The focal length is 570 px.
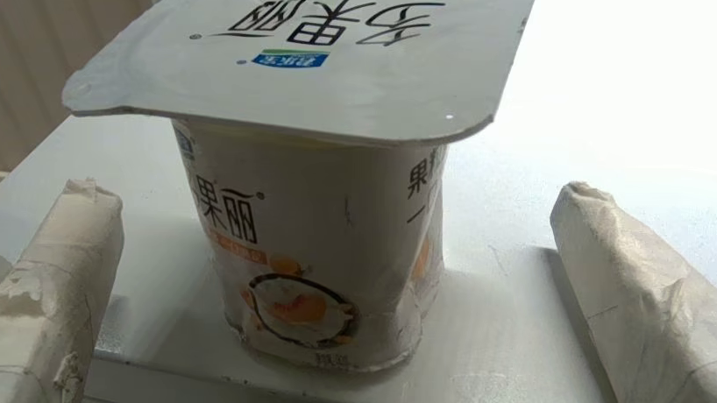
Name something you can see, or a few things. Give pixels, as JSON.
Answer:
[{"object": "foil-lidded yogurt cup", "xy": [324, 189]}]

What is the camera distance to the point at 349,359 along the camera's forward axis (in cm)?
10.6

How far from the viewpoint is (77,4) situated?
704 mm

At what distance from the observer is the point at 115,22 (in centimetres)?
71.1

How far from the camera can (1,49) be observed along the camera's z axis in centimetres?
77.3

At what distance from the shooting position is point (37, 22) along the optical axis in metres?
0.735
